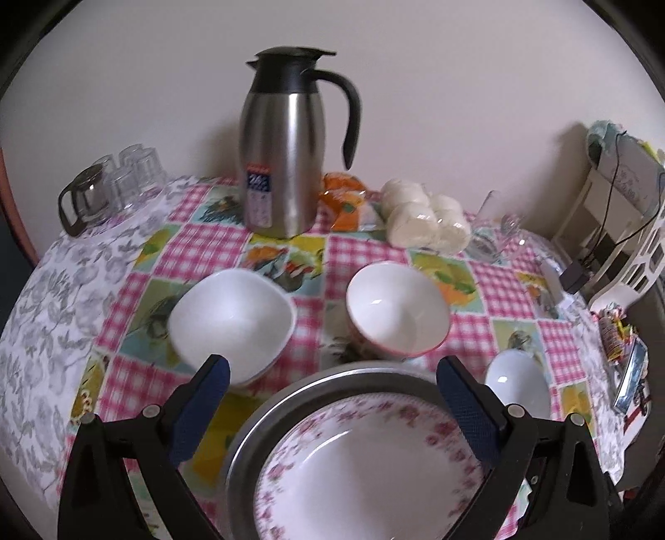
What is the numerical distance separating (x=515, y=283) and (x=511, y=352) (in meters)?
0.223

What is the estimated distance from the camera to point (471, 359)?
0.282 m

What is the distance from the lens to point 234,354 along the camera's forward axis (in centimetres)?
25.0

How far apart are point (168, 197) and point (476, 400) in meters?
0.564

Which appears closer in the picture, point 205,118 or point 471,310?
point 471,310

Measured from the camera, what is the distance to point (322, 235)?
0.393 metres

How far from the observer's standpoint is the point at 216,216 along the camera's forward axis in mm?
395

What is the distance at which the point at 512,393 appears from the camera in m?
0.234

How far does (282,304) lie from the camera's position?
0.773ft

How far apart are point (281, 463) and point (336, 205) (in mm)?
353

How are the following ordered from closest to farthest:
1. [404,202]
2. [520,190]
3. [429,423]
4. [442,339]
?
[429,423] → [442,339] → [404,202] → [520,190]

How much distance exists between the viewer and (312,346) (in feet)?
0.891

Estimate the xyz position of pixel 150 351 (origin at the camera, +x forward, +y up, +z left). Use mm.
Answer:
(231, -75, 207)

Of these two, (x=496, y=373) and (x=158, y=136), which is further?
(x=158, y=136)

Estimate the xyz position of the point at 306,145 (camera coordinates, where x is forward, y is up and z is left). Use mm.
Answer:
(288, 178, 32)

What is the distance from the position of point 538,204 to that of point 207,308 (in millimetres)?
785

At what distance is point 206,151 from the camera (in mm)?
451

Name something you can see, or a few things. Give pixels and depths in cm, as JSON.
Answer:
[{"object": "strawberry bowl", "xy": [396, 310], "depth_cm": 30.3}, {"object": "metal plate", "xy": [266, 411], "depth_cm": 16.5}, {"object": "checked tablecloth", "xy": [199, 236], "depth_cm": 35.8}, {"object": "pale blue bowl", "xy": [518, 384], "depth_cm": 23.4}, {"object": "steel jug", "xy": [285, 165], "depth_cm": 29.2}, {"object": "floral plate", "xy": [366, 469], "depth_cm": 17.2}]
